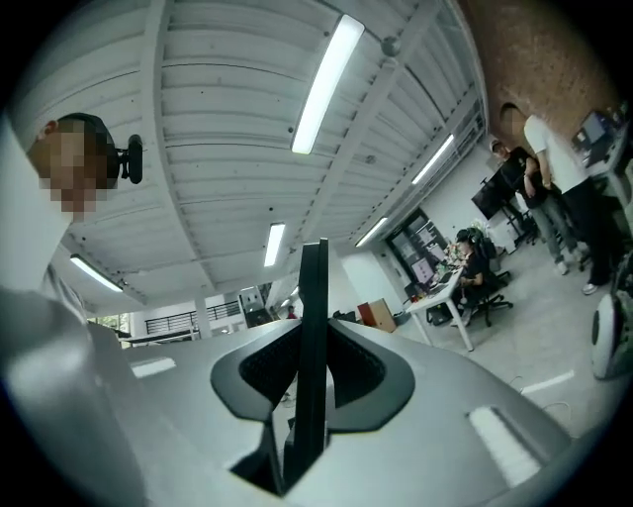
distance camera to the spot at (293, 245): 341 centimeters
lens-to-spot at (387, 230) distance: 455 centimeters
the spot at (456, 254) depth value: 244 centimeters
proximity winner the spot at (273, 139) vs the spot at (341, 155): the spot at (273, 139)
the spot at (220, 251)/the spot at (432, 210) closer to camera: the spot at (220, 251)
